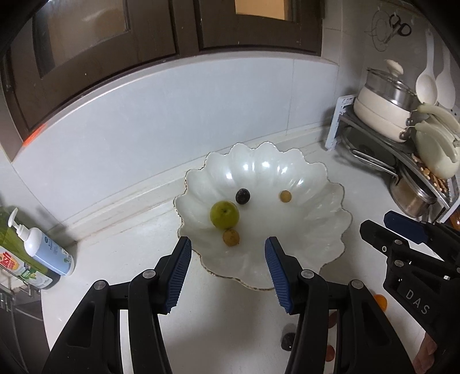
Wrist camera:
Judging by the image, how wide do you think the green fruit at x=224, y=215 is? I need it in cm.
Around 4.7 cm, I'd say.
What's the z-distance of the small tan fruit at x=230, y=236 from the camera? I need it in cm.
It's roughly 27.2 cm from the lens.
Please determine how far apart the white scalloped bowl at x=309, y=225 and the small tan fruit at x=230, y=236 are. I need it in cm.
Just about 14.2 cm.
